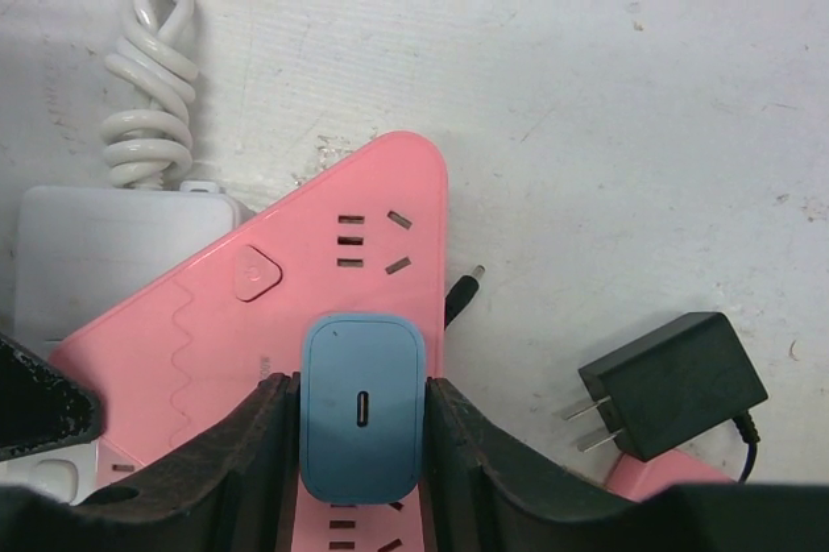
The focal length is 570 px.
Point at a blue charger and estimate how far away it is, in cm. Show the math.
Location: (363, 381)
Endpoints: (363, 314), (363, 503)
Span in the image = 503 - 314 = 189 px
Real span ~ 4.6 cm
Distance from the camera = focal length * real span / span in the image = 570 * 4.6 / 189 = 13.9 cm
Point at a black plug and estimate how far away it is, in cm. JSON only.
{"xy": [674, 385], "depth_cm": 19.4}
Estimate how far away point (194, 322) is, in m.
0.17
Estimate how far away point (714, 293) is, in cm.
21.9
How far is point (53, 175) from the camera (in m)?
0.23
